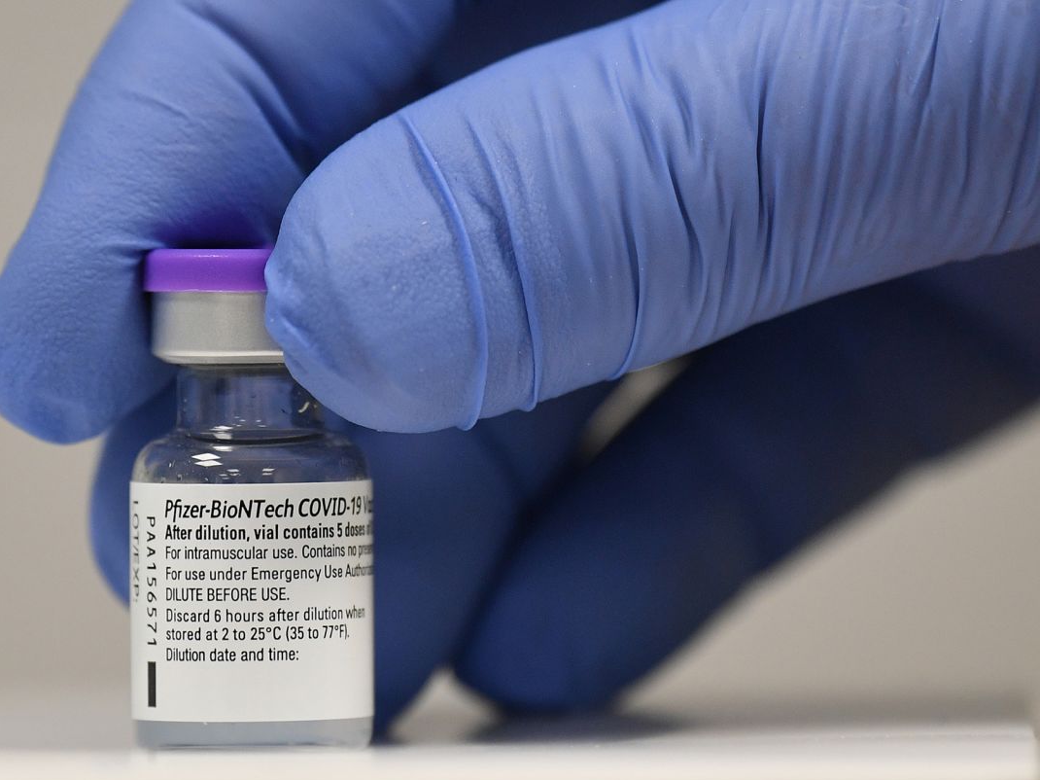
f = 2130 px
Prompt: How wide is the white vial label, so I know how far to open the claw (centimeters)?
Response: 1.6 centimeters

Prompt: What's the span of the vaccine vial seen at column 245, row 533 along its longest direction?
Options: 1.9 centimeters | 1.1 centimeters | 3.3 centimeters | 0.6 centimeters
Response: 3.3 centimeters

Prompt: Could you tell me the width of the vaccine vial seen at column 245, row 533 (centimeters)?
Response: 1.6 centimeters

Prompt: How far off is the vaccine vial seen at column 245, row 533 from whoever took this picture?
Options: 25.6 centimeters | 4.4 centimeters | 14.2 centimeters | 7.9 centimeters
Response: 14.2 centimeters

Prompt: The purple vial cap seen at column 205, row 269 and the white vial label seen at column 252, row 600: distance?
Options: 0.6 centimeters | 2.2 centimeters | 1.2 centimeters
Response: 2.2 centimeters

